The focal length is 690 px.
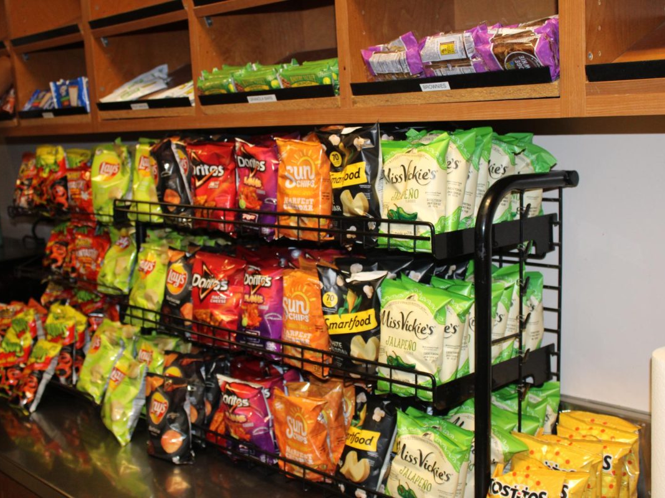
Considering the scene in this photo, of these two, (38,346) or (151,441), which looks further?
(38,346)

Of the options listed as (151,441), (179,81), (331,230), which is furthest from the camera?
(179,81)

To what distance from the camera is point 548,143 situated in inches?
65.7

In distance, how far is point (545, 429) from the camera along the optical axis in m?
1.62

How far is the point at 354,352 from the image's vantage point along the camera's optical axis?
1459 millimetres

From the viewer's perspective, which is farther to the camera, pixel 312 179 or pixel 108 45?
pixel 108 45

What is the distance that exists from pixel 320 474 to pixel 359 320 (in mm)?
382

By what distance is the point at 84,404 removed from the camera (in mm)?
2252

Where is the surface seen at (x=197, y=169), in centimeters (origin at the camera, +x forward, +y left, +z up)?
(178, 35, 20)

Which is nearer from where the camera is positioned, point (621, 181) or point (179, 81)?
point (621, 181)

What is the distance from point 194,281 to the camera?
1.82 metres

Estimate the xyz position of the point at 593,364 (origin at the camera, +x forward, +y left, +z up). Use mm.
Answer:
(1649, -618, -274)

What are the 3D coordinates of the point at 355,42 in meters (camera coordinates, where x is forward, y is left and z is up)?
(1.49, -0.05, 0.45)

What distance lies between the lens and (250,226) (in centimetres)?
165

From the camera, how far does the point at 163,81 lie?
7.13ft

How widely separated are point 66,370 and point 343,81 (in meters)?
1.39

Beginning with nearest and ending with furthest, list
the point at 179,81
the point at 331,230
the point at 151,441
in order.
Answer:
the point at 331,230 < the point at 151,441 < the point at 179,81

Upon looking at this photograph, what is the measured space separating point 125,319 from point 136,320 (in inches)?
1.3

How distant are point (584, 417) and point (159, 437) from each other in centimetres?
105

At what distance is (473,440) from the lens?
137 centimetres

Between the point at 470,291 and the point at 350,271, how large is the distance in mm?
270

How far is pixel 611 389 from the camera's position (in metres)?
1.63

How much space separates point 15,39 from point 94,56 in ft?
1.59
